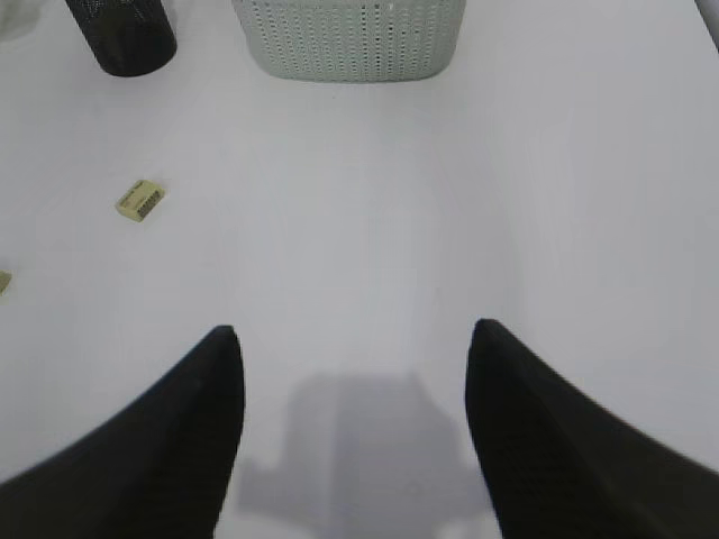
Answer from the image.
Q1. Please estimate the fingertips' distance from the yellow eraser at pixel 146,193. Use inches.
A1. 13.8in

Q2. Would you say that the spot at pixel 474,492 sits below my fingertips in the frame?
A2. yes

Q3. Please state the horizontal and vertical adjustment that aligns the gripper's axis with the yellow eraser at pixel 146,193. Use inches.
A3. 6.1in left; 2.5in down

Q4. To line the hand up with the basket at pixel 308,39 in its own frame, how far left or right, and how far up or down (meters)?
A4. 0.033m left; 0.041m up

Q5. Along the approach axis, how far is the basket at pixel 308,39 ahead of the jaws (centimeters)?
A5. 39.3cm

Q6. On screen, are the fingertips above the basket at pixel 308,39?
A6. no

